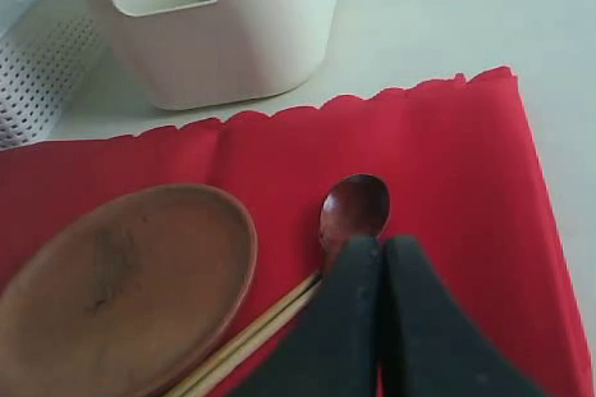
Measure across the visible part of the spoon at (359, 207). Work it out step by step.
True size ≈ 4.6 cm
Edges: (320, 236), (386, 188)
Apparent size = √((386 − 320)² + (236 − 188)²) = 82 px
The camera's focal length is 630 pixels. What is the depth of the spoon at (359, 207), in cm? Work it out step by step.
Distance from the camera = focal length × true size / apparent size = 630 × 4.6 / 82 = 35.3 cm
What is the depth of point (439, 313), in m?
0.088
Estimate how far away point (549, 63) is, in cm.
44.7
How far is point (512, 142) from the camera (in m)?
0.374
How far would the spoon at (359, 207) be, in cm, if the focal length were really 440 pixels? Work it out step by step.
Distance from the camera = focal length × true size / apparent size = 440 × 4.6 / 82 = 24.7 cm
